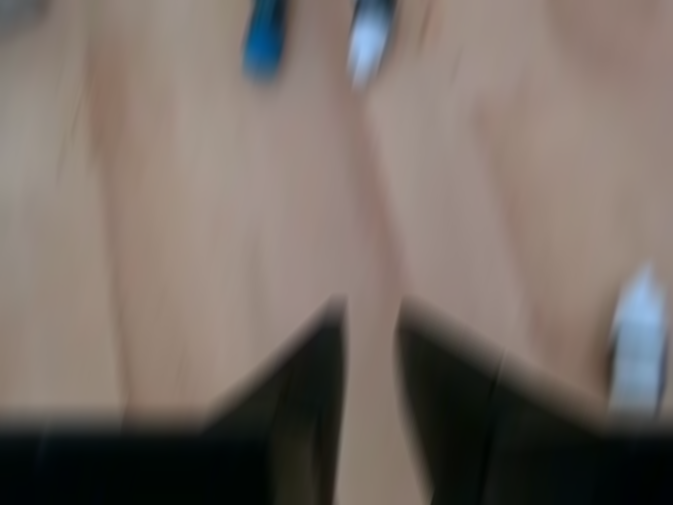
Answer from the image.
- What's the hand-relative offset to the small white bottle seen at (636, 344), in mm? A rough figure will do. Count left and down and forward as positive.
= [-104, 33, 51]
